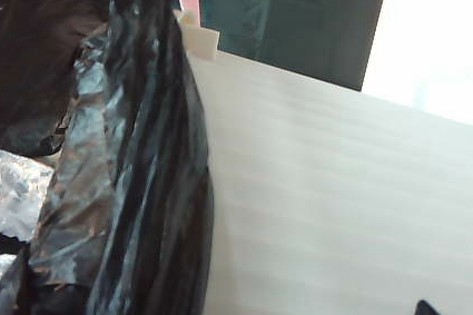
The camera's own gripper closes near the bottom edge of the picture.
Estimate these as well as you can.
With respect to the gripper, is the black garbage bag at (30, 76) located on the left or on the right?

left

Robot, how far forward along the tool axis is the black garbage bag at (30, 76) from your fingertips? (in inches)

roughly 7.3 inches

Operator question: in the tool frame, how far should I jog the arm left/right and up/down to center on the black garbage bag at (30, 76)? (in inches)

4.8 inches to the left; 2.0 inches down

